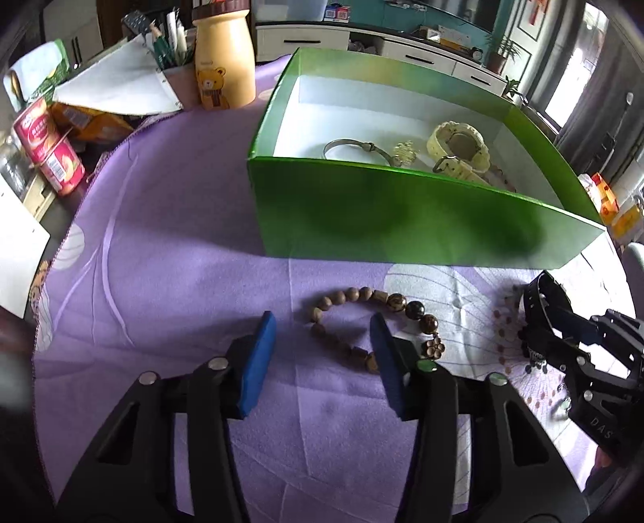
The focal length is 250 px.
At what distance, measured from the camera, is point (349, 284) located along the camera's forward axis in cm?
14.1

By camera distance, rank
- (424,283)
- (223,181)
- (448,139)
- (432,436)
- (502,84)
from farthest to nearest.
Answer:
(502,84) > (448,139) > (223,181) > (424,283) > (432,436)

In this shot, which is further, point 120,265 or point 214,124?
point 214,124

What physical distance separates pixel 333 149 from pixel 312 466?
22.7cm

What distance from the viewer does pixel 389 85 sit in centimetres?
21.9

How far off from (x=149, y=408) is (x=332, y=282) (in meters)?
0.112

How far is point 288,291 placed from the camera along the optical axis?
0.444ft

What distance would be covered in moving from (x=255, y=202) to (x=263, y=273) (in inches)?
1.93

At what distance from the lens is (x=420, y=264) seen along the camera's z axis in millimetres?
152

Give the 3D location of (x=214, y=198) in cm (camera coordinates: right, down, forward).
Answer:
(-7.8, -4.1, 16.4)

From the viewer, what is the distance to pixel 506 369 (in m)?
0.118

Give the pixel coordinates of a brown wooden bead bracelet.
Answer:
(397, 303)

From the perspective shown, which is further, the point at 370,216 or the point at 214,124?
the point at 214,124

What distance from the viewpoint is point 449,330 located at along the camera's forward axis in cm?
13.1

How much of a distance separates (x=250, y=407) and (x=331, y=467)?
67mm

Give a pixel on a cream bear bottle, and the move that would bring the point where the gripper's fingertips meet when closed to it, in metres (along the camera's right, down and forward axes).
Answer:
(223, 60), offset (-0.103, -0.240, 0.055)

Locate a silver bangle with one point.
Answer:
(354, 147)

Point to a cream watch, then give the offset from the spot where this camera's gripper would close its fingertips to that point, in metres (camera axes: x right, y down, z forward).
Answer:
(459, 147), offset (0.140, -0.145, 0.076)

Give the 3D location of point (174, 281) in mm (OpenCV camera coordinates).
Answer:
(-90, 16, 130)

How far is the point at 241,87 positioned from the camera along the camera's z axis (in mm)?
223

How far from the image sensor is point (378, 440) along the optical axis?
9.8 centimetres

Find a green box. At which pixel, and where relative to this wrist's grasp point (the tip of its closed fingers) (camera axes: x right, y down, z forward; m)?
(403, 209), offset (0.036, -0.055, -0.026)
